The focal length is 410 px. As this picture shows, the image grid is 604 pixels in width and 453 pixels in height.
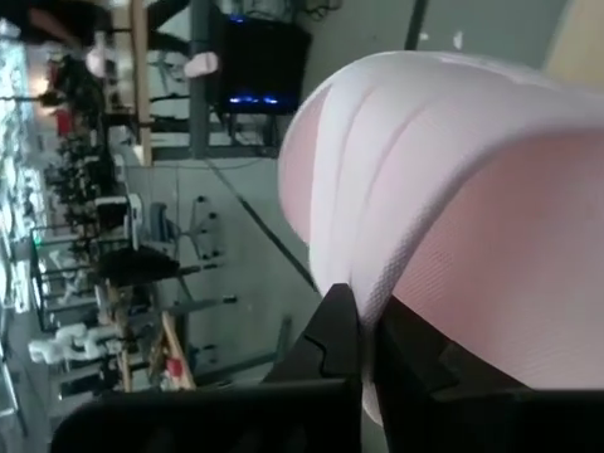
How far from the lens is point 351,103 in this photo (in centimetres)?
13.0

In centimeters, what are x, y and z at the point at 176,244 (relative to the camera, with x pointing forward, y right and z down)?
(401.1, -120.2, 17.7)

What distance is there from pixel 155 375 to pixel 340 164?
3019mm

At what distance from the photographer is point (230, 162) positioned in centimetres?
343.6

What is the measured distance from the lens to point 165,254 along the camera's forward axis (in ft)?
12.825

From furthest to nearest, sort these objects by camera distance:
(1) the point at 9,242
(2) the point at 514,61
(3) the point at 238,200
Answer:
(1) the point at 9,242 > (3) the point at 238,200 > (2) the point at 514,61

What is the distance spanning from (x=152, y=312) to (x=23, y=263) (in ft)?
7.460

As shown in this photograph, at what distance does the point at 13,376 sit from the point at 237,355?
258.5cm

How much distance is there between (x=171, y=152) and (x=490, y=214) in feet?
8.133

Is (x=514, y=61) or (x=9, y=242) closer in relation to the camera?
(x=514, y=61)

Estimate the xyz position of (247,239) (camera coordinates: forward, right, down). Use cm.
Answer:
(334.6, -43.8, 10.8)

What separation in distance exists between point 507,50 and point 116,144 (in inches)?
92.12

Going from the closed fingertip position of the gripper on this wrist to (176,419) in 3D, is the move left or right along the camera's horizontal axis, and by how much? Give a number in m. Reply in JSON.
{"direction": "left", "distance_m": 0.028}

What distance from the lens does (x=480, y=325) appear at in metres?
0.147

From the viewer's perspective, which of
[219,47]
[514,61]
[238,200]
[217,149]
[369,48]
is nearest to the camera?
[514,61]

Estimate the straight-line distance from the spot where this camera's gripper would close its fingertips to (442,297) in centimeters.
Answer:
5.4

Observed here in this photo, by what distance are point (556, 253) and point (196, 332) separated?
202.88 inches

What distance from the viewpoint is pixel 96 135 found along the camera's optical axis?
2.446 m

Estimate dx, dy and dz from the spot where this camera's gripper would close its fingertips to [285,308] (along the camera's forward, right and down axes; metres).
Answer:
(2.776, -0.132, 0.562)

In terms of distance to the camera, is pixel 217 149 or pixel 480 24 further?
pixel 217 149

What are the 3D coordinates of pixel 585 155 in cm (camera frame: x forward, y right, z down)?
(12.9, 9.4, -2.4)

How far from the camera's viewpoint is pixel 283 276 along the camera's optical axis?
2842mm

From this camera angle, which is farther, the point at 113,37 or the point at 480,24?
the point at 113,37

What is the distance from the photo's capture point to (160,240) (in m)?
3.865

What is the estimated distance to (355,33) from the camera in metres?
1.850

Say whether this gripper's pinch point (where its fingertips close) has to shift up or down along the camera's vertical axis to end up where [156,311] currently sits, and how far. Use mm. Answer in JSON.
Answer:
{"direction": "down", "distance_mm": 695}

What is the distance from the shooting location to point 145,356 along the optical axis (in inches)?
138.19
